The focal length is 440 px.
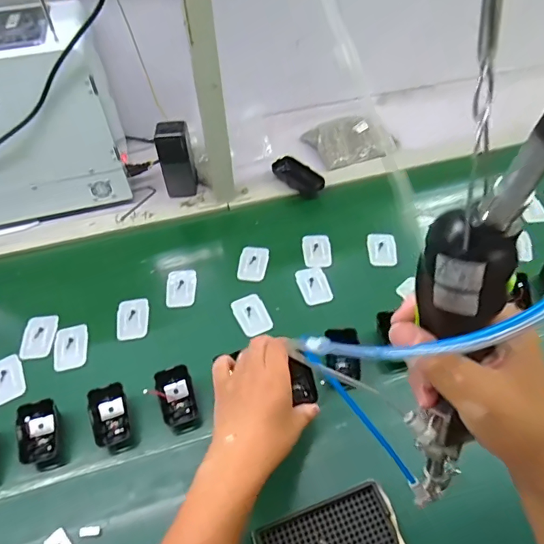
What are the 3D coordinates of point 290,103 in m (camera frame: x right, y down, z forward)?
(0.040, -0.356, 0.926)

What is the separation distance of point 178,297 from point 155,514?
0.297 meters

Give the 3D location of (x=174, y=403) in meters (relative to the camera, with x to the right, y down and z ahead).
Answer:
(-0.123, 0.165, 0.550)

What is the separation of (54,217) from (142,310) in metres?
0.290

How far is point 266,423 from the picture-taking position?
1.367 ft

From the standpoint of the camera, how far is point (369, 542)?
0.445 metres

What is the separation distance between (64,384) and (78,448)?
8.9 cm

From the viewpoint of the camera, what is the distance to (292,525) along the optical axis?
1.498ft

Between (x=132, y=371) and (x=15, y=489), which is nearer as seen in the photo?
(x=15, y=489)

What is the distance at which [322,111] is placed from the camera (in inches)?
36.26

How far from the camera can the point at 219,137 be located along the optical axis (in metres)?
0.707

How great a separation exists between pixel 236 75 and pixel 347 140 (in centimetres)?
26.5

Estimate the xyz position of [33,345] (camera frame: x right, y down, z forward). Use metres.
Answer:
(-0.339, 0.105, 0.622)

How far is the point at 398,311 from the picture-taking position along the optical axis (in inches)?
11.34

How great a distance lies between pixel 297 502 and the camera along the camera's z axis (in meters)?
0.536

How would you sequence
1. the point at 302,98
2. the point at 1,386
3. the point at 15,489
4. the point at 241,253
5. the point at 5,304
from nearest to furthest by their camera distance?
the point at 15,489
the point at 1,386
the point at 241,253
the point at 5,304
the point at 302,98

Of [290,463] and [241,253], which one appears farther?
[241,253]

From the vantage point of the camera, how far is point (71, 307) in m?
0.885

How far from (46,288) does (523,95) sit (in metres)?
0.941

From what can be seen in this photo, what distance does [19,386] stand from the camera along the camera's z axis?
0.585 meters

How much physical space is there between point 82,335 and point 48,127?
1.066 ft

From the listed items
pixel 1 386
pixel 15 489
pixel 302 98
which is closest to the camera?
pixel 15 489

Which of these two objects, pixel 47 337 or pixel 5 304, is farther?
pixel 5 304
